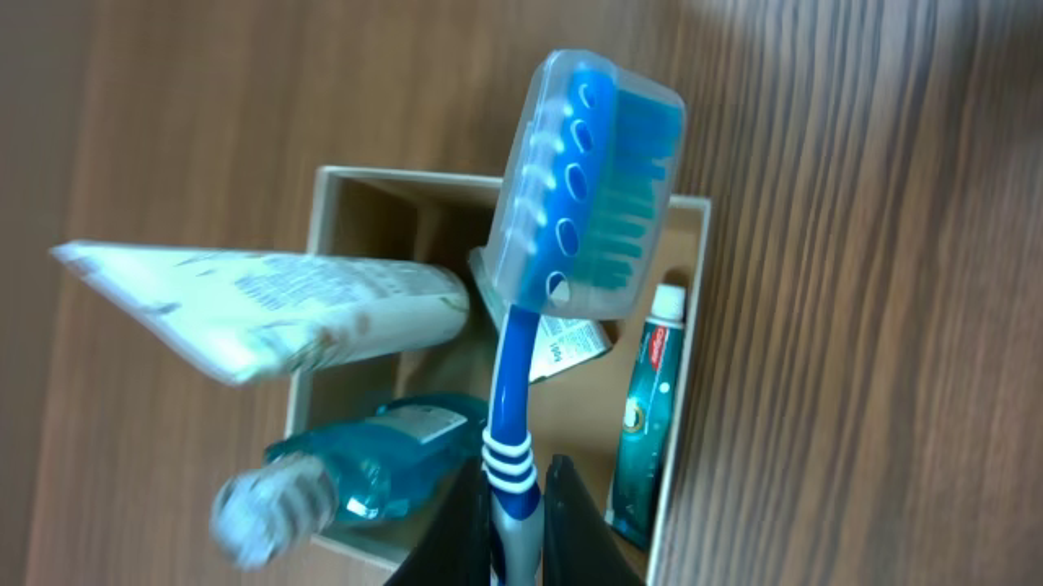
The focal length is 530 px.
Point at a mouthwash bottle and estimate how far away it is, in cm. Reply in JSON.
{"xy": [352, 472], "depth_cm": 21.4}
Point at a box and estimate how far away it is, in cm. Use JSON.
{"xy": [388, 212], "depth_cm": 31.7}
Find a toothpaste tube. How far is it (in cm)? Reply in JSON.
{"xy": [263, 314], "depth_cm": 17.3}
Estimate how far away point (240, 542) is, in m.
0.182
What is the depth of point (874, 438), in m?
0.276
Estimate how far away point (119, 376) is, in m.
0.442
